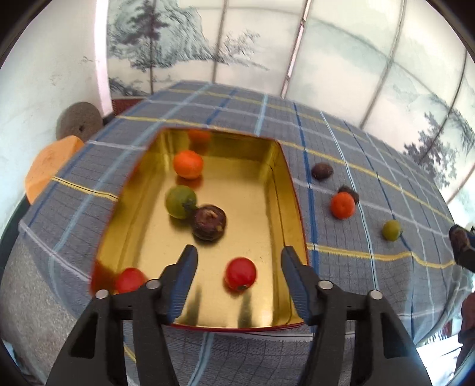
Input: If the orange fruit seen at (342, 205) and the dark brown fruit seen at (208, 223) were packed into a tray keeping their left-to-right order from the photo, which end would the orange fruit seen at (342, 205) go in, right or left?
Output: Right.
Input: Would pushing the orange fruit seen at (342, 205) to the left, as seen from the camera, move it toward the red fruit seen at (240, 276)?
Output: Yes.
Input: If this photo were turned upside down, which would then appear higher in it: the red fruit seen at (240, 276) or the orange fruit seen at (342, 205)?
Output: The red fruit.
Input: Sorting by position in the frame with the highest in the image listed first, which of the orange fruit seen at (342, 205) or the red fruit seen at (240, 276) comes first?
Output: The orange fruit.
